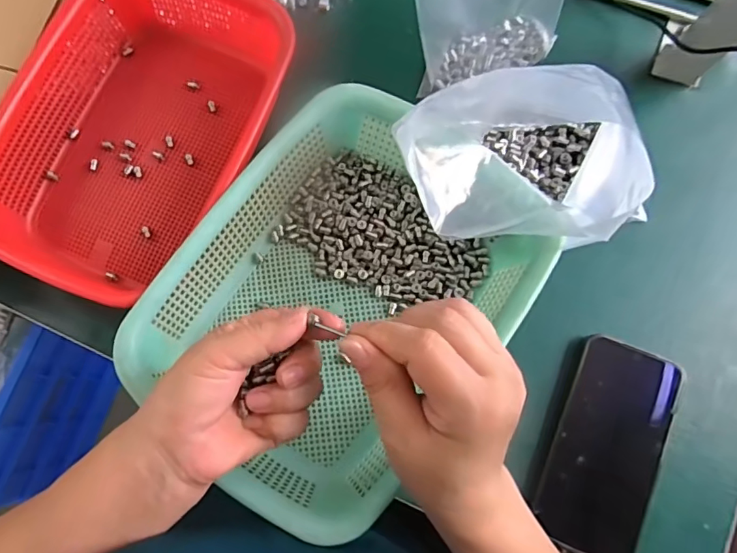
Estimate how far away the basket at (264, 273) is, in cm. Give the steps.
Opposite edges: (389, 95), (138, 404)
True size ≈ 31.3 cm
Apparent size = sqrt((389 - 138)^2 + (404 - 95)^2) = 398 px
Focal length ≈ 490 px
Distance = focal length * true size / apparent size = 490 * 31.3 / 398 = 38.5 cm
